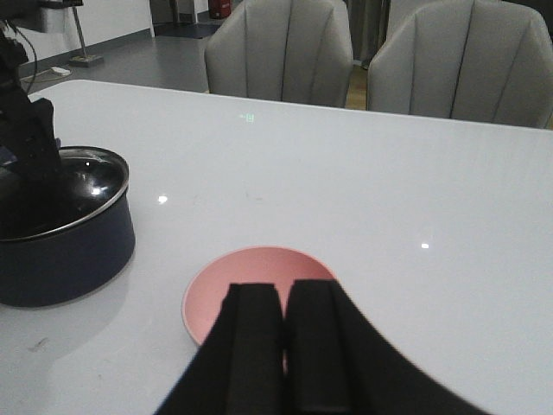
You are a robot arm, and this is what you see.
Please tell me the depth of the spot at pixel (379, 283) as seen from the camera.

45.4 cm

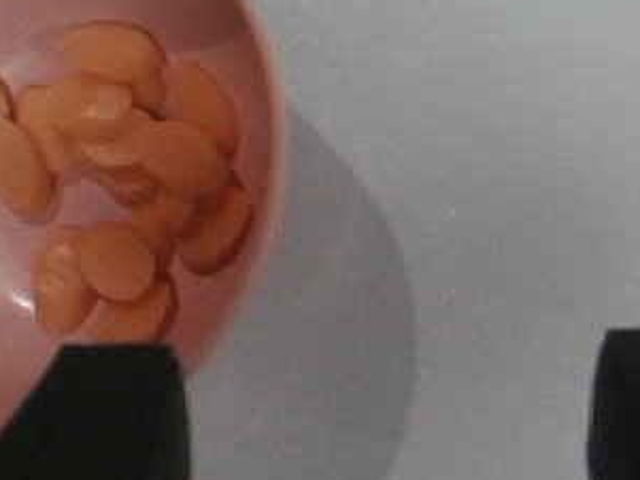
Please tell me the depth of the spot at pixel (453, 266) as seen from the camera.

27.3 cm

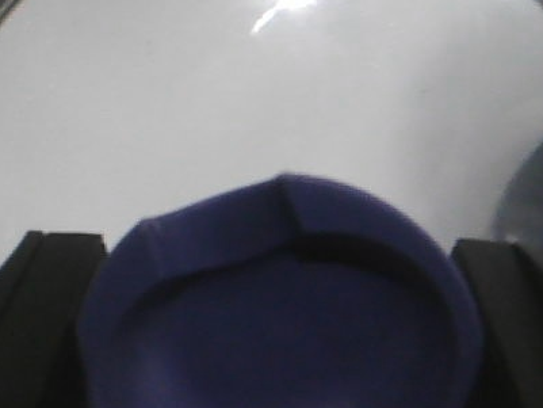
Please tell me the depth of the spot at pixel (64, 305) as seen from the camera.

9.2 cm

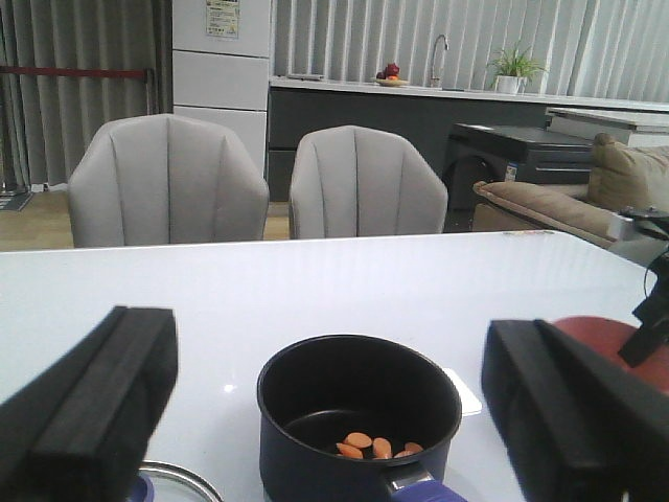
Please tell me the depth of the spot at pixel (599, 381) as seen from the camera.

7.9 cm

